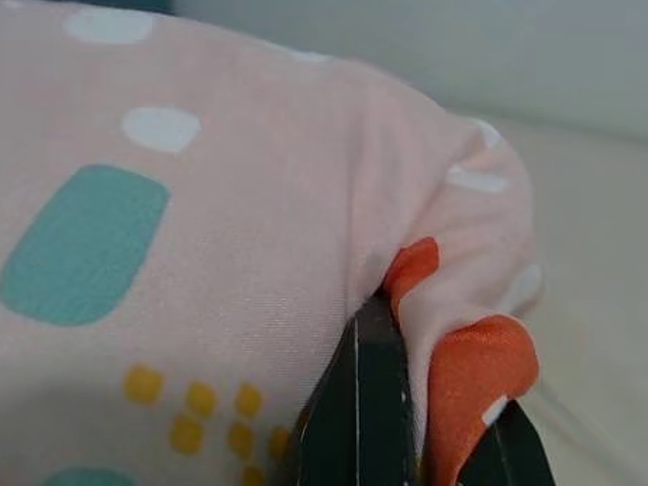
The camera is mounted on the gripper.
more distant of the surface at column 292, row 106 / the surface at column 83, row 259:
The surface at column 292, row 106
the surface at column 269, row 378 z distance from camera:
0.080 m
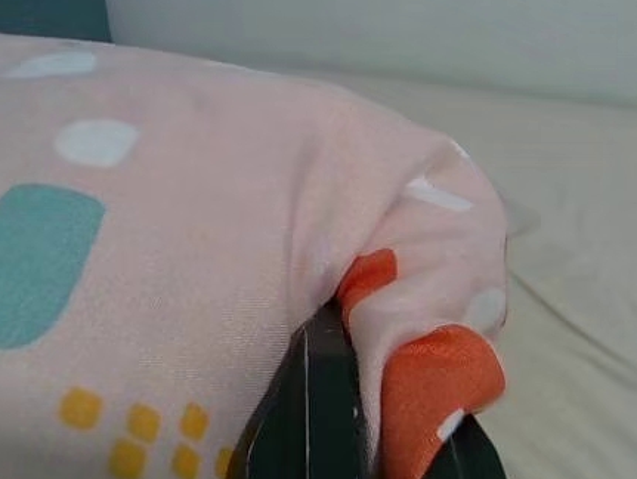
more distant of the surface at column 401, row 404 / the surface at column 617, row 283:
The surface at column 617, row 283
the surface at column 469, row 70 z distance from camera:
0.854 m
